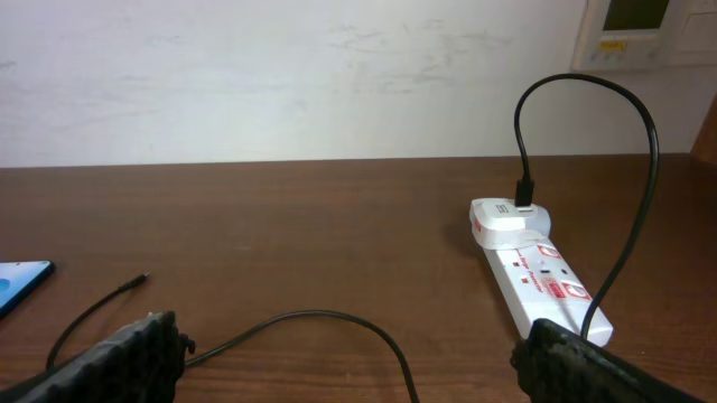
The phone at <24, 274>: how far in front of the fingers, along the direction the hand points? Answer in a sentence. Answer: In the pointing direction, the distance still to close between the jaws and the phone at <24, 274> is 0.232 meters.
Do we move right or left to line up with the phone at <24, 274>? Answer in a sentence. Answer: For alignment with the phone at <24, 274>, the direction of travel is left.
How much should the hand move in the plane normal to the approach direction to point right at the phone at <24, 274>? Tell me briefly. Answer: It's 0.343 meters to the left and 0.153 meters down.
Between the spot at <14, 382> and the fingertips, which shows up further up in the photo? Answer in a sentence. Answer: The fingertips are further up in the photo.
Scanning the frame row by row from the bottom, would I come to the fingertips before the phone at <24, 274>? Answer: Yes.
